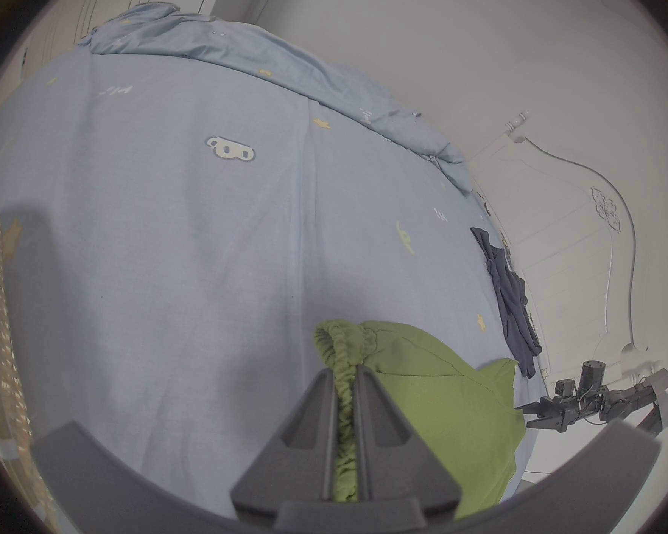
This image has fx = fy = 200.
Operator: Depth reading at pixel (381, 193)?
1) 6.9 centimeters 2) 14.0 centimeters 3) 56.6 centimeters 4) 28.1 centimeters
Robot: 4
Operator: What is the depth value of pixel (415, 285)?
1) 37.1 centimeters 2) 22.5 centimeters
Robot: 2
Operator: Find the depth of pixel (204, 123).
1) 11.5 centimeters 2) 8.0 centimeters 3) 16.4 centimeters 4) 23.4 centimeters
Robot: 3
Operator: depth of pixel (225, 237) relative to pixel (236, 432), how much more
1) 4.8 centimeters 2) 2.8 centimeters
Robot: 1
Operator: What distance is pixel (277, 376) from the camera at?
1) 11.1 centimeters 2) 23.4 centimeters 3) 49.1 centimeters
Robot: 1
